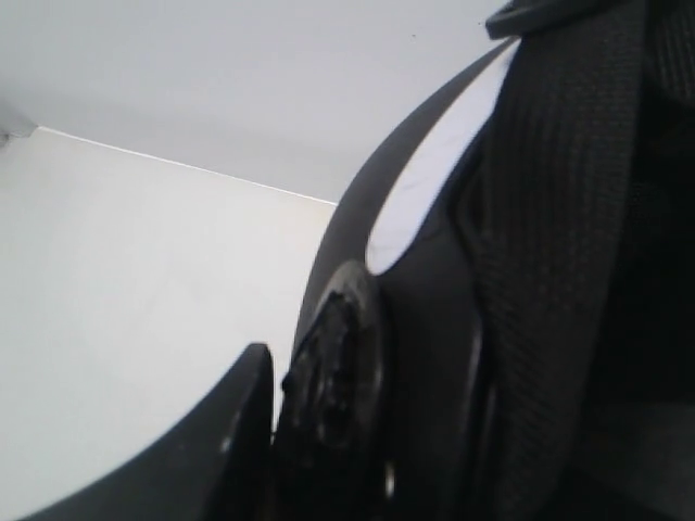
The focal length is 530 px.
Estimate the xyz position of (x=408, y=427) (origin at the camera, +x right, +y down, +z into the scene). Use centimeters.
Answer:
(0.9, 2.6, 7.4)

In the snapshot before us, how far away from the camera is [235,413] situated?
0.086 m

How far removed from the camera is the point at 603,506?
6.2 centimetres

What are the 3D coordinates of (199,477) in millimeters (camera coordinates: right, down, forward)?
(-19, 30, 68)

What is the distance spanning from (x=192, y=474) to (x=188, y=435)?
1.1 cm

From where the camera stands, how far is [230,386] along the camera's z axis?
94mm

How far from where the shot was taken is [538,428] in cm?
6.7

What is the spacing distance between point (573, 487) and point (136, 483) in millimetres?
54

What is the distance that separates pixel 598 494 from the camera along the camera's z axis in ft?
0.209

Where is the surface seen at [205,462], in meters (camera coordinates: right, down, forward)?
(-0.019, 0.030, 0.072)

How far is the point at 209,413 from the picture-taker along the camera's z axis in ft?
0.280

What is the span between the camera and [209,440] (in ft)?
0.256

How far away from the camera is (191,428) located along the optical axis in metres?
0.081

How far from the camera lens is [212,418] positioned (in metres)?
0.084
